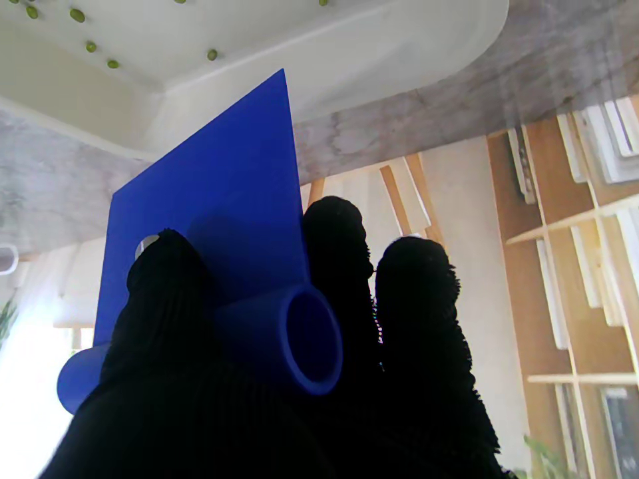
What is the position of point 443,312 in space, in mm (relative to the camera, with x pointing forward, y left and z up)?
(100, -32, -19)

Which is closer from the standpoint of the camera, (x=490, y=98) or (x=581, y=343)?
(x=581, y=343)

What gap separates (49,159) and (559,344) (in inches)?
18.33

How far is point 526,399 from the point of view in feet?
0.935

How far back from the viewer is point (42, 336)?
0.671 metres

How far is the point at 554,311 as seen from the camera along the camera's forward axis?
0.298 metres

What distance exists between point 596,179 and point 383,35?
239 millimetres

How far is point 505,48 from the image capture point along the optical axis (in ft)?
0.815

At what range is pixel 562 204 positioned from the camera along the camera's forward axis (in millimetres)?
323

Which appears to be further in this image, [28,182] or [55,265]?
[55,265]

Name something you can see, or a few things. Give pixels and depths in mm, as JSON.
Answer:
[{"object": "scraper", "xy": [225, 219], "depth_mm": 113}, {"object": "tray", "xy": [332, 60], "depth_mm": 197}]

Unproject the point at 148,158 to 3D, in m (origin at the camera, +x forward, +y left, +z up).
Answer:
(0.241, 0.118, 0.056)

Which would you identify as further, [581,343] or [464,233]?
[464,233]

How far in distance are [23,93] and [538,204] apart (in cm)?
37.6

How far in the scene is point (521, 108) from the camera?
332 mm

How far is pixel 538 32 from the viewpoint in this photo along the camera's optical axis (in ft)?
0.776

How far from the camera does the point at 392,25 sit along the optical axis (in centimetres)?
18.4

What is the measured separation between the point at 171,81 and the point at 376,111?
0.536 feet
